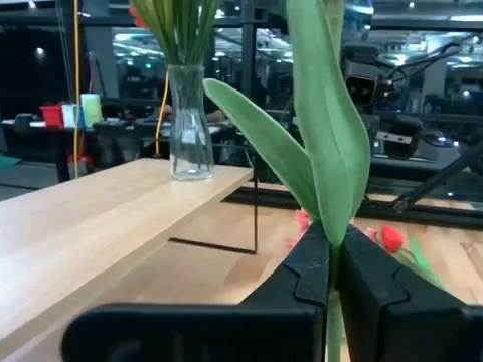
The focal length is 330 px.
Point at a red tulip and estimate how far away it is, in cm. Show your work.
Location: (392, 237)
Endpoints: (381, 230), (399, 248)
Size in pixels = √((399 - 381)² + (248 - 230)²) = 25 px
Physical size ≈ 4.2 cm
Depth = focal length × physical size / size in pixels = 330 × 4.2 / 25 = 55.4 cm
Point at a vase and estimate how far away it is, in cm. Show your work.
Location: (191, 145)
Endpoints: (189, 65), (192, 179)
Size in pixels = √((192 - 189)² + (179 - 65)²) = 114 px
Physical size ≈ 14.3 cm
Depth = focal length × physical size / size in pixels = 330 × 14.3 / 114 = 41.4 cm
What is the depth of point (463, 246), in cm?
60.6
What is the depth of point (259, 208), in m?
0.752
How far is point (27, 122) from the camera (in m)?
2.218
